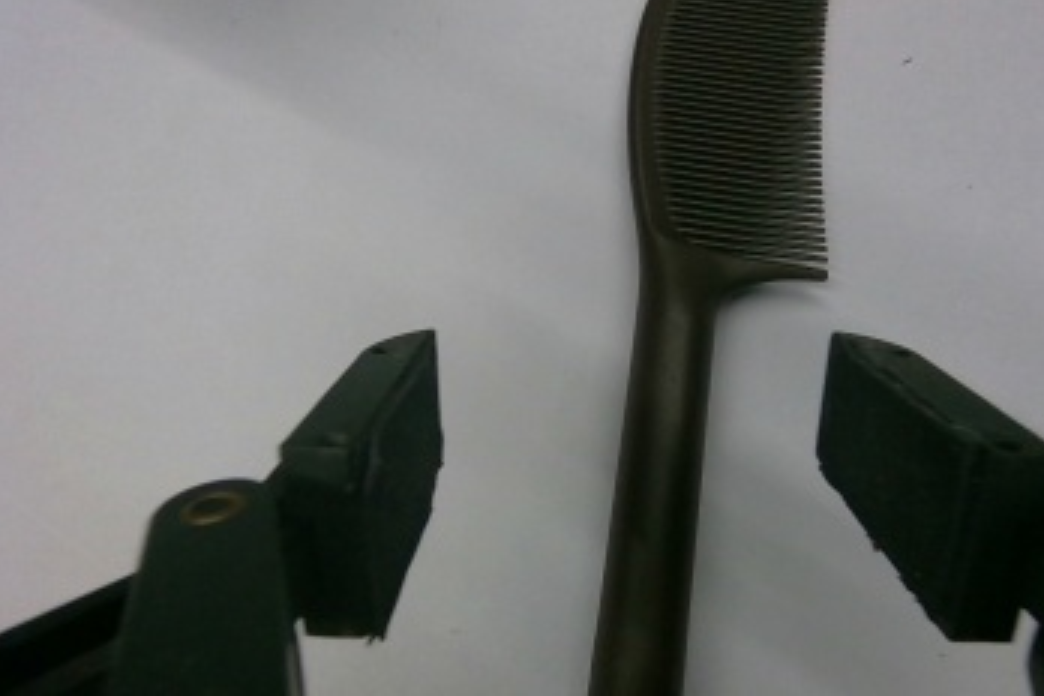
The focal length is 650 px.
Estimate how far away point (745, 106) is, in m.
0.174
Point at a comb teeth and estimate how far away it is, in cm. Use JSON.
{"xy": [736, 82], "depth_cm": 17.6}
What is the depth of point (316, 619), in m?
0.070
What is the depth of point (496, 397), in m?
0.160
